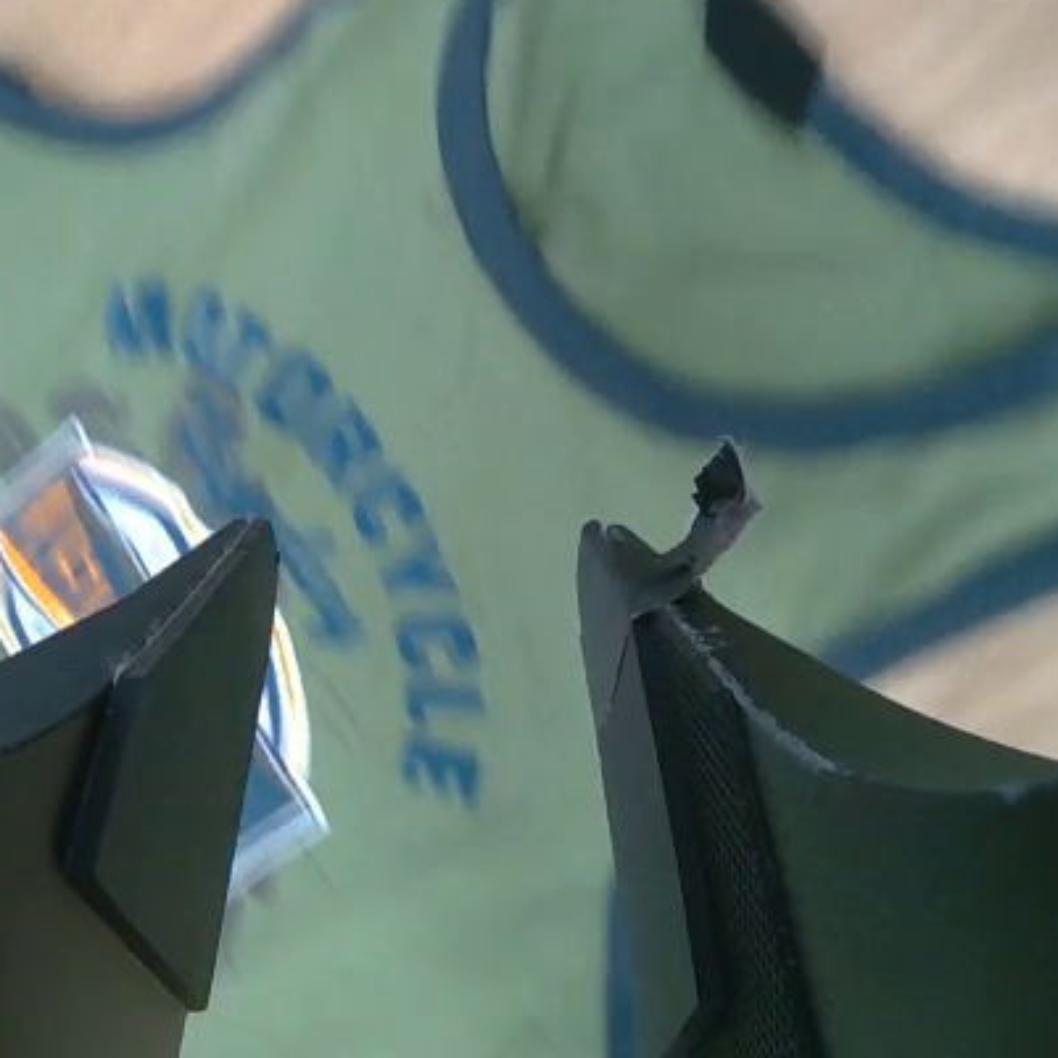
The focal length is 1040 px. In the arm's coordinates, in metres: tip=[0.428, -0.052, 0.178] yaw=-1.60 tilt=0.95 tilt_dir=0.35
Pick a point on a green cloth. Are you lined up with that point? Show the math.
Green cloth: pixel (428, 299)
Going straight down, the gripper lands at: (692, 479)
Error right in the picture: about -0.084 m
Error up in the picture: about 0.055 m
Picture right, in the arm's axes = (cos(yaw), sin(yaw)) = (cos(-1.60), sin(-1.60)) = (-0.029, -1.000)
Picture up, in the arm's axes = (-sin(yaw), cos(yaw)) = (1.000, -0.029)
Move = error right * picture right + error up * picture up = -0.084 * (-0.029, -1.000) + 0.055 * (1.000, -0.029) = (0.057, 0.082) m
Target = tip + move = (0.428, -0.052) + (0.057, 0.082) = (0.485, 0.030) m
Distance to move = sqrt(0.057^2 + 0.082^2) = 0.100 m
Lined up (within 0.02 m)? 0.100 >= 0.02, so no
